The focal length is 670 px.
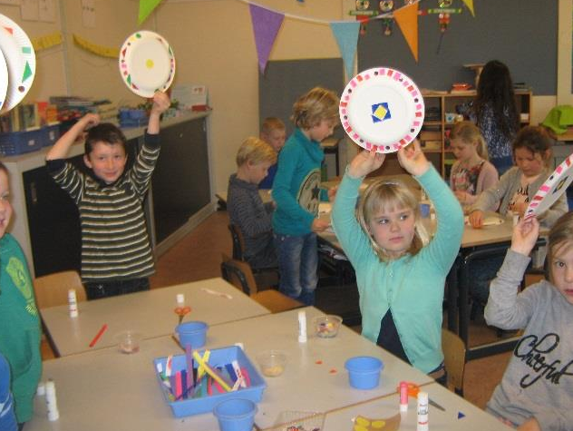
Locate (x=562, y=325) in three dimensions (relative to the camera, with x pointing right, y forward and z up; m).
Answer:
(0.78, 1.87, -0.31)

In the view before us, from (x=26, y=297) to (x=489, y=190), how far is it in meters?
2.81

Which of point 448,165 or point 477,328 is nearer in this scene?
point 477,328

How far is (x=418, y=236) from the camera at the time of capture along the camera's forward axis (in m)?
2.27

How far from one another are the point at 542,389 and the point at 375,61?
6391mm

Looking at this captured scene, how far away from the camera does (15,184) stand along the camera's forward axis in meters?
3.72

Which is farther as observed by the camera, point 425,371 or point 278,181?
point 278,181

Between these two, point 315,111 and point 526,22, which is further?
point 526,22

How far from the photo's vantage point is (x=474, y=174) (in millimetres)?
4178

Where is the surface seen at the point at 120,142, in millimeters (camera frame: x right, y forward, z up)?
(-731, 2930, 323)

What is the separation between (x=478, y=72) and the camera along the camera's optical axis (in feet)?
24.9

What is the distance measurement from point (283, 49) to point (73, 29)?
2.81 m

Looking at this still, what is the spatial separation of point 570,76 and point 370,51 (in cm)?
232

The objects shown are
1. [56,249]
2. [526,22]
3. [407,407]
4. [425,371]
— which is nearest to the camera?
[407,407]

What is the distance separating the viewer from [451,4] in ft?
24.8

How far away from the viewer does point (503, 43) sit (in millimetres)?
7655

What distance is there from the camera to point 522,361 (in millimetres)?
1919

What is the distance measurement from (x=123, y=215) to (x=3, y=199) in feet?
2.86

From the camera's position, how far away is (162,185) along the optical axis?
6.09 m

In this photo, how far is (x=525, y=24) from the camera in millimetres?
7595

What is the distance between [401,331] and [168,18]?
21.6 feet

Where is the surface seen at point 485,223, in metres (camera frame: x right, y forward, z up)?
(1.09, 3.65, -0.04)

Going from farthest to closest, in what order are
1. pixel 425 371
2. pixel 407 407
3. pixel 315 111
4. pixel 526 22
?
pixel 526 22
pixel 315 111
pixel 425 371
pixel 407 407
